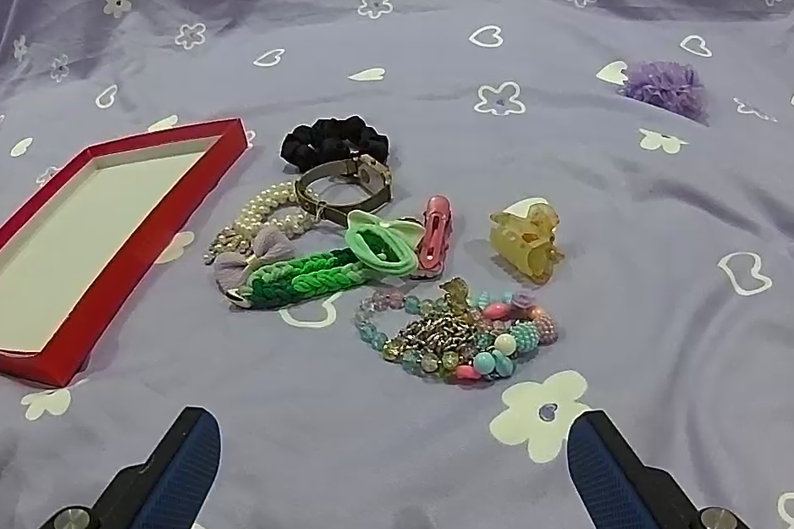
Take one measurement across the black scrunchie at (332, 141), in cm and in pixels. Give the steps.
True size: about 8.5 cm
Edge pixels: (280, 150), (387, 138)
Size in the image = sqrt((387 - 280)^2 + (150 - 138)^2) = 108 px
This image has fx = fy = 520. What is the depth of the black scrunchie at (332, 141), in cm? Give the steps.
Depth = focal length * true size / size in the image = 520 * 8.5 / 108 = 40.9 cm
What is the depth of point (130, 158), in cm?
49.3
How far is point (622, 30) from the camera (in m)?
0.492
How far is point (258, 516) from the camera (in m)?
0.180
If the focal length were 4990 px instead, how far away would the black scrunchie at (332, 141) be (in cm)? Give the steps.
Depth = focal length * true size / size in the image = 4990 * 8.5 / 108 = 392.7 cm
